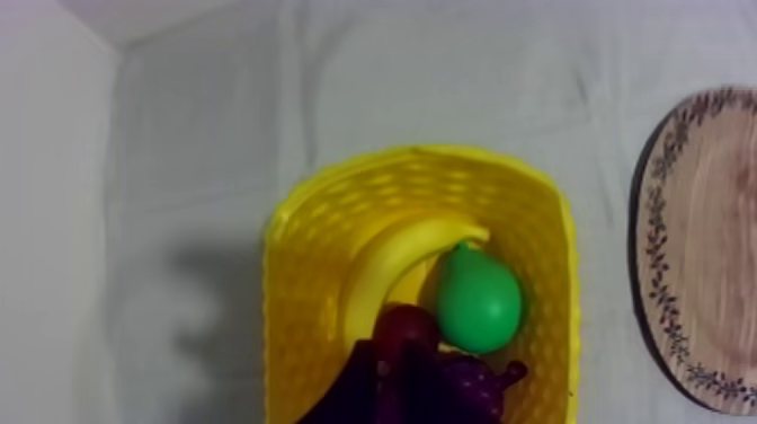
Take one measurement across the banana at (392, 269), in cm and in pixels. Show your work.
Actual size: about 11.0 cm
Opposite edges: (343, 311), (458, 215)
Apparent size = sqrt((458 - 343)^2 + (311 - 215)^2) = 150 px
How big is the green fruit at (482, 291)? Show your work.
Actual size: about 6.4 cm
Opposite edges: (456, 344), (497, 262)
Apparent size = sqrt((497 - 456)^2 + (344 - 262)^2) = 92 px
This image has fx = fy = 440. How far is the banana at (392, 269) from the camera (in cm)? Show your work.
Depth = focal length * actual size / apparent size = 440 * 11.0 / 150 = 32.3 cm
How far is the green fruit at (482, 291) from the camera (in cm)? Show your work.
Depth = focal length * actual size / apparent size = 440 * 6.4 / 92 = 30.6 cm
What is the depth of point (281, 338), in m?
0.267
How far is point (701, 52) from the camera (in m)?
0.321
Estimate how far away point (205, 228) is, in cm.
37.4
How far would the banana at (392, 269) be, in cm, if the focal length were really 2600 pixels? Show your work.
Depth = focal length * actual size / apparent size = 2600 * 11.0 / 150 = 190.7 cm
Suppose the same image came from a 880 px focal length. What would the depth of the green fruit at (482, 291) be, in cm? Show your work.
Depth = focal length * actual size / apparent size = 880 * 6.4 / 92 = 61.2 cm
